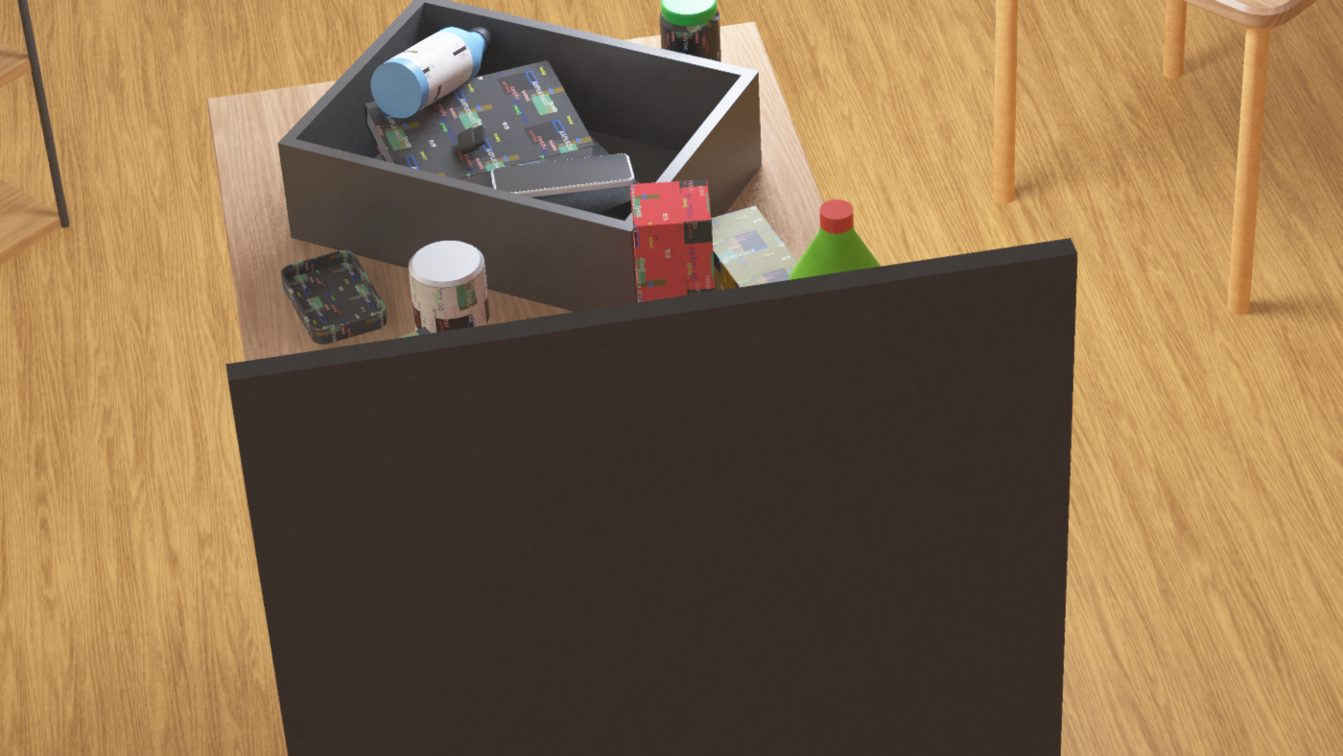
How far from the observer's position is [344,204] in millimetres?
3578

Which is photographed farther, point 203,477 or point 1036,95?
point 1036,95

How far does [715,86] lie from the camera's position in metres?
3.651

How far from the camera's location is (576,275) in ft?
11.456

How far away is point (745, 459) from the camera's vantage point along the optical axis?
8.792 feet

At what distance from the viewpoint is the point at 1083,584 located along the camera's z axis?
161.01 inches

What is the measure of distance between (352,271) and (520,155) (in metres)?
0.209

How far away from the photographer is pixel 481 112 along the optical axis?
11.957 feet

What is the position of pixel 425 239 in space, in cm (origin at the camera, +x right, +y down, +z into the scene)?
(-24.9, -14.0, 355.6)

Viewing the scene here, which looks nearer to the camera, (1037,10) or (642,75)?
(642,75)

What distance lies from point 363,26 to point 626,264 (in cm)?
173.1

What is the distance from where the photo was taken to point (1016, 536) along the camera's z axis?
2782 mm

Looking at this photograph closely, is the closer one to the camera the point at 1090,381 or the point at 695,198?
the point at 695,198

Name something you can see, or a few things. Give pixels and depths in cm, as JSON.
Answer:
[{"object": "phone", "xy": [565, 176], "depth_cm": 355.6}, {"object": "can", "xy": [449, 287], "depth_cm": 339.0}]

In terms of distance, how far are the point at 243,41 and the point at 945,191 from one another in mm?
1076

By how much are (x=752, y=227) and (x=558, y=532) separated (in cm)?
87.2

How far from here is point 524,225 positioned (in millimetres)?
3483

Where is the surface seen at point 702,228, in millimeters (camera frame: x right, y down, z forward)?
(29, -139, 3267)
